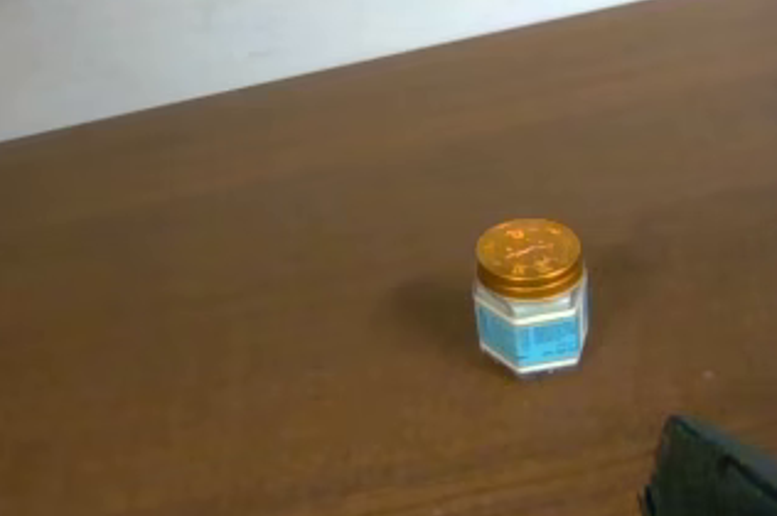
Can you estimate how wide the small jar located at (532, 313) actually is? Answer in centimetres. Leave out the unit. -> 4.1
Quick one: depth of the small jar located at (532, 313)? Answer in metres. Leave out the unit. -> 0.300
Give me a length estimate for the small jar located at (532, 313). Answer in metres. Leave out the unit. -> 0.061
